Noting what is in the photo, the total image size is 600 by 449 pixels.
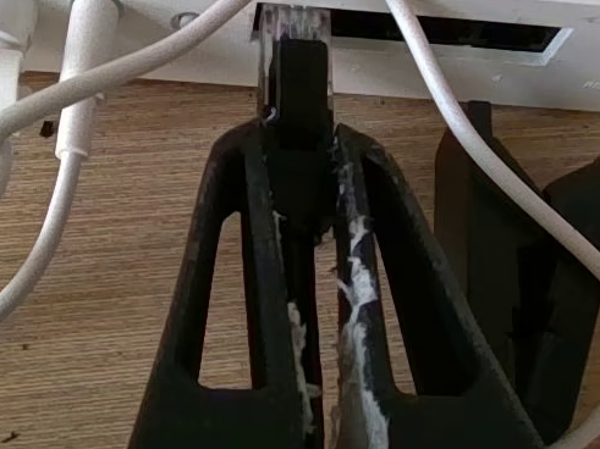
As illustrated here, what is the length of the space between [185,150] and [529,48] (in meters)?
0.076

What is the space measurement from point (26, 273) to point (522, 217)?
0.297 feet

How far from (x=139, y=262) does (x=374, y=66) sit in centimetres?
6.5

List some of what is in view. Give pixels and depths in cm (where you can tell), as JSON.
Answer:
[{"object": "small black clip", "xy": [534, 250], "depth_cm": 15.2}, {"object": "ethernet cable", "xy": [296, 83]}]

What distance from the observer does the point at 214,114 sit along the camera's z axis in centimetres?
17.2

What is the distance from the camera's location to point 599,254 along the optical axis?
146 millimetres

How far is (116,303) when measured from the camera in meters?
0.154

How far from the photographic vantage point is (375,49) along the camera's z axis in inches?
6.48

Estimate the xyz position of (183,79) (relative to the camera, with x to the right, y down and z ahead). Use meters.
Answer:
(-0.026, -0.032, 0.171)

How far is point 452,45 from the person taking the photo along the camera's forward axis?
16.5 cm

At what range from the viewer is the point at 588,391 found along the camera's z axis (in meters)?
0.161

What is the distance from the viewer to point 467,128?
14.9cm

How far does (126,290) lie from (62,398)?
24mm

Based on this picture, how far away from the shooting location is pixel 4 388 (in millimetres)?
144

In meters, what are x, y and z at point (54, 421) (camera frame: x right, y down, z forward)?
(-0.045, 0.036, 0.144)
